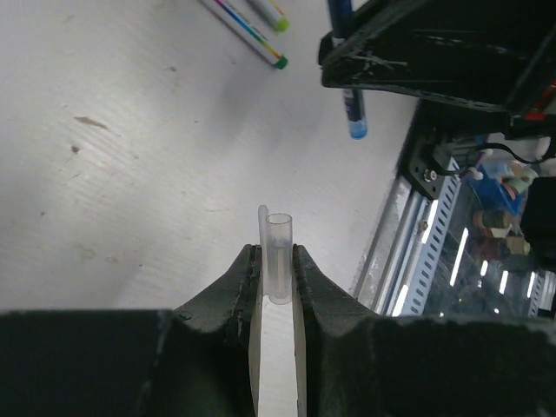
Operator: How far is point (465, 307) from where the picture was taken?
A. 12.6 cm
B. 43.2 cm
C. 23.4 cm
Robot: B
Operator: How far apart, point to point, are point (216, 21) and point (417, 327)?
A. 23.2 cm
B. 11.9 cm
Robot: A
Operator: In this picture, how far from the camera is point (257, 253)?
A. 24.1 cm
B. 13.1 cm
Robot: B
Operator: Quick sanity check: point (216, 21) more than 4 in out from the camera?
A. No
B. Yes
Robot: B
